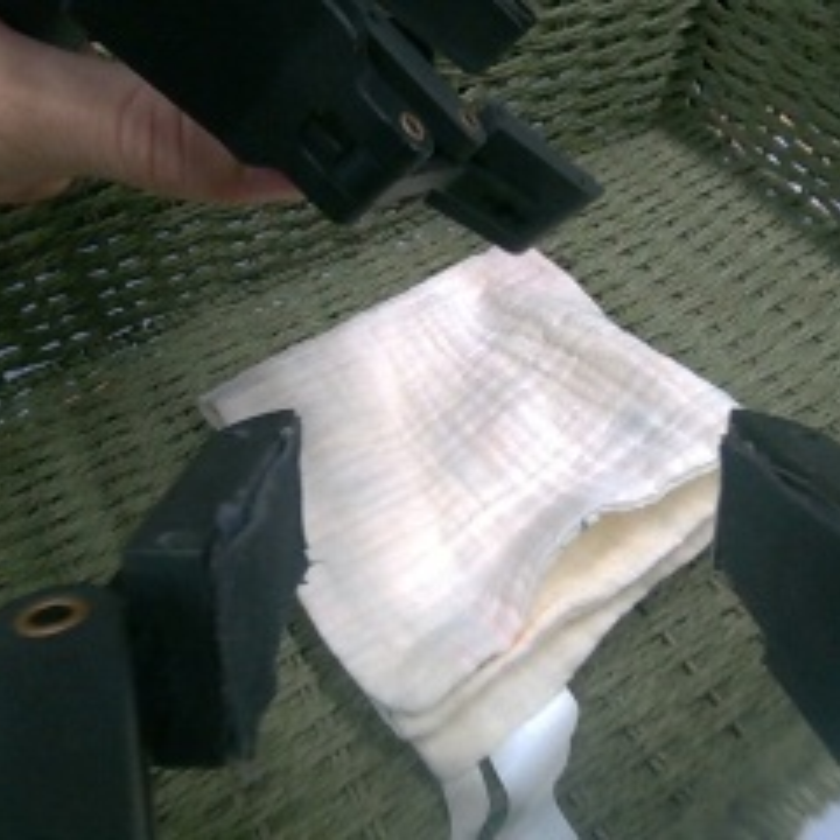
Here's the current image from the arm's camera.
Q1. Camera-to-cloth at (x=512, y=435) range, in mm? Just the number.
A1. 246

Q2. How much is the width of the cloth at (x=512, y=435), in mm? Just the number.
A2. 130

